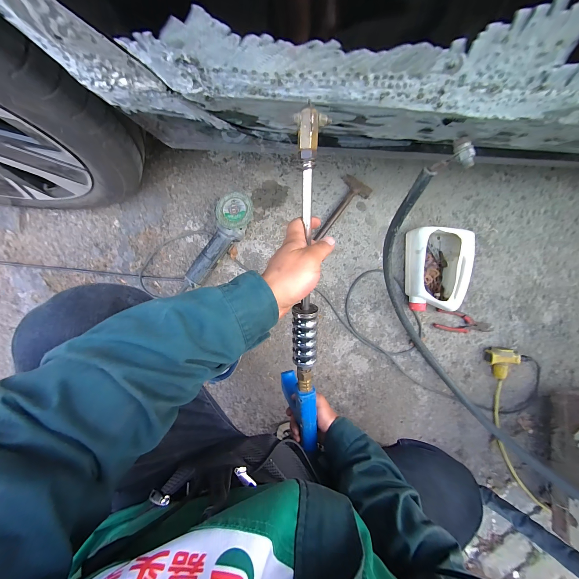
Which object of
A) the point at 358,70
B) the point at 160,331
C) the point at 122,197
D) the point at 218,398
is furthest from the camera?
the point at 218,398

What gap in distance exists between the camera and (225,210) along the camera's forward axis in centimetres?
64.1

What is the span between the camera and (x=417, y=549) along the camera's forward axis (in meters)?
0.312

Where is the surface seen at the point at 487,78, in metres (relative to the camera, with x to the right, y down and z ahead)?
(0.216, -0.230, 0.269)

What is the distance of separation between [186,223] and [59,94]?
408 mm

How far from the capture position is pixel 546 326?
2.429 ft

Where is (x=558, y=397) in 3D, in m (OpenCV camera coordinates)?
(0.701, 0.281, 0.642)

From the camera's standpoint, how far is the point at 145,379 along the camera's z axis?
0.205 m

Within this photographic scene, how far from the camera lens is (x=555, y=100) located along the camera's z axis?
0.954 feet

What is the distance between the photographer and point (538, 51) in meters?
0.242

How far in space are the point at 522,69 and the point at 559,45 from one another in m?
0.026

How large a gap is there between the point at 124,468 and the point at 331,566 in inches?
7.25

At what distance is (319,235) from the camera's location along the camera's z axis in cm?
72.3

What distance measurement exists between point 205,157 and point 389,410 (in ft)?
3.072

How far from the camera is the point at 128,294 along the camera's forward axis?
0.305 metres

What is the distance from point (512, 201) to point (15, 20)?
3.527 ft

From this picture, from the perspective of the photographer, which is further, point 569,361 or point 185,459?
point 569,361

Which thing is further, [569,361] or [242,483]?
[569,361]

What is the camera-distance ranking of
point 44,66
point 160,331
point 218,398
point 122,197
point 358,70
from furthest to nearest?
point 218,398
point 122,197
point 44,66
point 358,70
point 160,331

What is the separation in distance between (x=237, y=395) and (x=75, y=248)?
0.640m

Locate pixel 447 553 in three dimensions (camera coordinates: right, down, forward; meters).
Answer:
(0.194, 0.323, 0.302)

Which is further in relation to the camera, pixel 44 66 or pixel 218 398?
pixel 218 398

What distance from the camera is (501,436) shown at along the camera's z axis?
2.100 feet
